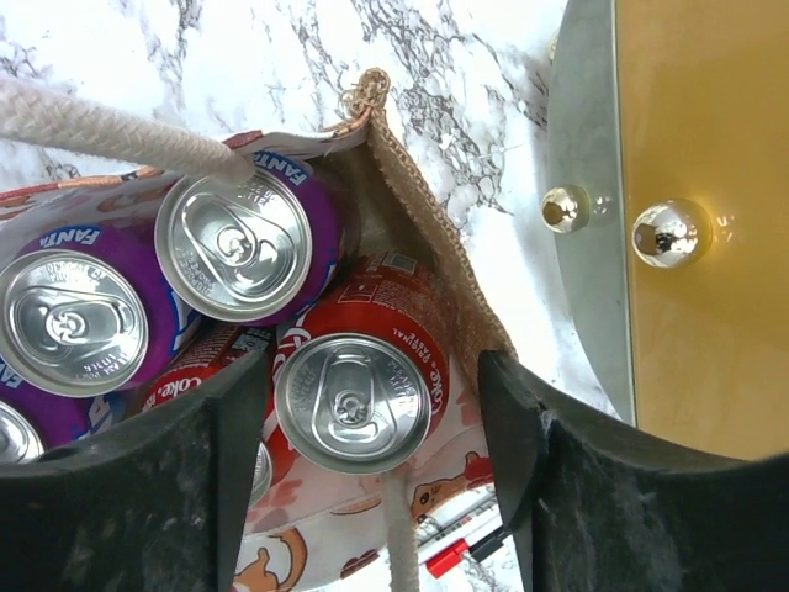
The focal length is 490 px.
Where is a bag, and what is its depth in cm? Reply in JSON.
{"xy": [316, 529], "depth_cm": 18.5}
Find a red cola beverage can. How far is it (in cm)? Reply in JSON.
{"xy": [360, 373], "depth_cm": 14.8}
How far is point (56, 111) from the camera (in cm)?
7.4
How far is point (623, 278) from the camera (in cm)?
20.5
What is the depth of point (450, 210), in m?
0.283
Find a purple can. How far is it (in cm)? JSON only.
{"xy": [250, 252], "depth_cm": 16.1}
